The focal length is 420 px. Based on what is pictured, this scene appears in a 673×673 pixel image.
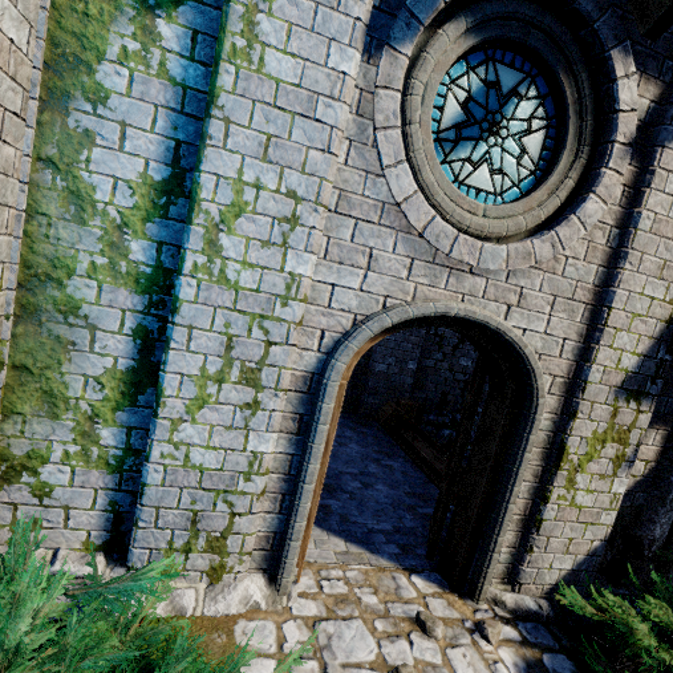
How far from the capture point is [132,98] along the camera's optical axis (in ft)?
9.94

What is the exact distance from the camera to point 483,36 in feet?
11.8

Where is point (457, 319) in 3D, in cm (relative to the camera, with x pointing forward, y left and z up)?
(391, -111, 15)

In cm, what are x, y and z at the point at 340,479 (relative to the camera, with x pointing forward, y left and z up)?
(637, -6, -218)

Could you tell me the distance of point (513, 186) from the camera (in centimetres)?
402

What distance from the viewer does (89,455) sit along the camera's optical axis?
11.1ft

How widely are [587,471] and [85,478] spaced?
4735 millimetres

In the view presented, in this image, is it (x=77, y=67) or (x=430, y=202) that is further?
(x=430, y=202)

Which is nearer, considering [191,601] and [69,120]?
[69,120]

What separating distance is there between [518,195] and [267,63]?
2495 mm

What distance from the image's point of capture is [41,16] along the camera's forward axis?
2.80 meters

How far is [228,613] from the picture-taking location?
11.4 ft

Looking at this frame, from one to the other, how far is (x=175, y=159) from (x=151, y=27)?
864 mm

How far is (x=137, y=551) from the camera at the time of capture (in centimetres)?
339

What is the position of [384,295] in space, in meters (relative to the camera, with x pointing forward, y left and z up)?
(3.63, -0.41, 0.35)

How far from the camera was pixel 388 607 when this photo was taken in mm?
3997

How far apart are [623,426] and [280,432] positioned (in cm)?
352

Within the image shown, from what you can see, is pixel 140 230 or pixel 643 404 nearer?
pixel 140 230

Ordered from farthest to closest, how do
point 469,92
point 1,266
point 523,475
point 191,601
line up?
point 523,475, point 469,92, point 191,601, point 1,266

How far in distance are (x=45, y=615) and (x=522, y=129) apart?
4.88 metres

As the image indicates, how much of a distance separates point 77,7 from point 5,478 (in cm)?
343

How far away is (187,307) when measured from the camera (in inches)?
124

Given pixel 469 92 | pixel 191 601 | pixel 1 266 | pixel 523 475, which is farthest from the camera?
pixel 523 475
